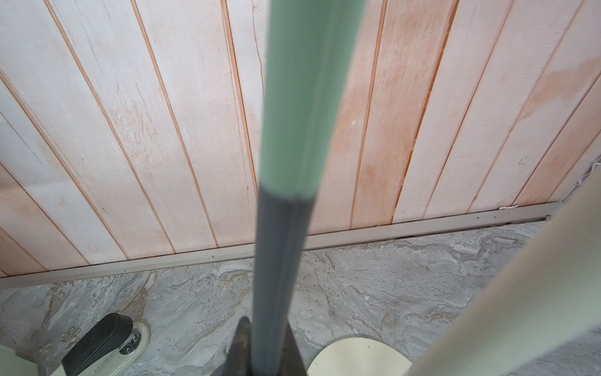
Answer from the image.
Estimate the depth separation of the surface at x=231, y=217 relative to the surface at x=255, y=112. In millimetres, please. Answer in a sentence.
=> The depth of the surface at x=231, y=217 minus the depth of the surface at x=255, y=112 comes out to 94 millimetres.
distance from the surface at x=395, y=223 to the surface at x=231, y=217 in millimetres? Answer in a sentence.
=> The surface at x=231, y=217 lies at a distance from the surface at x=395, y=223 of about 249 millimetres.
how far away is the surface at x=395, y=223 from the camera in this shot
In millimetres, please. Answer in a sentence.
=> The distance from the camera to the surface at x=395, y=223 is 438 millimetres.
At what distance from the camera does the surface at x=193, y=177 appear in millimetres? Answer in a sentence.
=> The camera depth at the surface at x=193, y=177 is 332 millimetres.
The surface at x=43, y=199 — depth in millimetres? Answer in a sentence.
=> The camera is separated from the surface at x=43, y=199 by 310 millimetres.
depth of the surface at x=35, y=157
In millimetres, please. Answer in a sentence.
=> The z-distance from the camera to the surface at x=35, y=157 is 274 millimetres.
